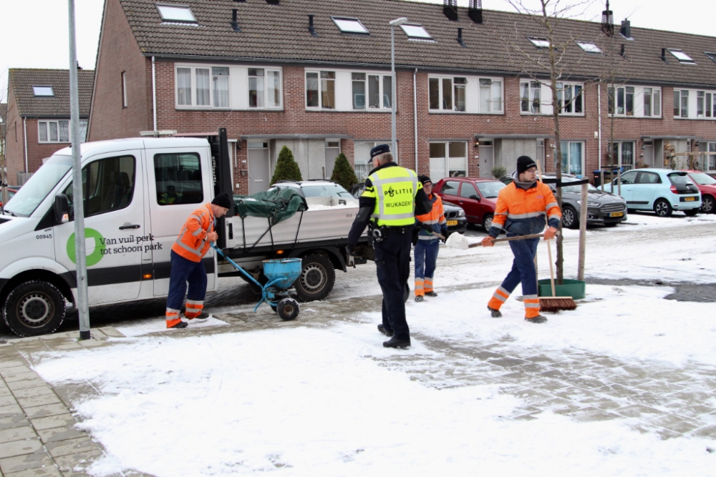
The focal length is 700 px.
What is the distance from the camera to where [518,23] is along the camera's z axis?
35469 millimetres

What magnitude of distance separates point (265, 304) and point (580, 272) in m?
4.52

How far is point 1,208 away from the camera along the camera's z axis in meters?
9.35

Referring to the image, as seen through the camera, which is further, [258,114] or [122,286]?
[258,114]

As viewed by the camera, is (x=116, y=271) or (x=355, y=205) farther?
(x=355, y=205)

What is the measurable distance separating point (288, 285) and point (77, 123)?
321 centimetres

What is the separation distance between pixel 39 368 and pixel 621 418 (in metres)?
5.04

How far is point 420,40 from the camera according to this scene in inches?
1233

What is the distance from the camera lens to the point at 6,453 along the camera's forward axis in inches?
179

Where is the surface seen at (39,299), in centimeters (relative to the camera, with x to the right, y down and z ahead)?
(-379, 72, 833)

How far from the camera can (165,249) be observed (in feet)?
29.7

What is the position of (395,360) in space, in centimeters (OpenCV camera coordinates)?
(35, 114, 654)

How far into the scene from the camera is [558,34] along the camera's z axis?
35219 millimetres

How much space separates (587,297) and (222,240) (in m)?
4.98

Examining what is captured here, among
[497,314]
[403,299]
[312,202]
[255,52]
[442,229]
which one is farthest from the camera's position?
[255,52]

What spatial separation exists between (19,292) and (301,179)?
63.9 ft

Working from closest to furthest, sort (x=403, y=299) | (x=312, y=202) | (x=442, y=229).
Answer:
(x=403, y=299) < (x=442, y=229) < (x=312, y=202)

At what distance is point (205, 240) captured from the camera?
8500 millimetres

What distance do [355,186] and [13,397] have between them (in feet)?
55.2

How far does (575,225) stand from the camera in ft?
68.3

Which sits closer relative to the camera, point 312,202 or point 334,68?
point 312,202

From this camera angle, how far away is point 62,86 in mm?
47500

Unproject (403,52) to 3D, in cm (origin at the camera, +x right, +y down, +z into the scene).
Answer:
(195, -798, 3000)
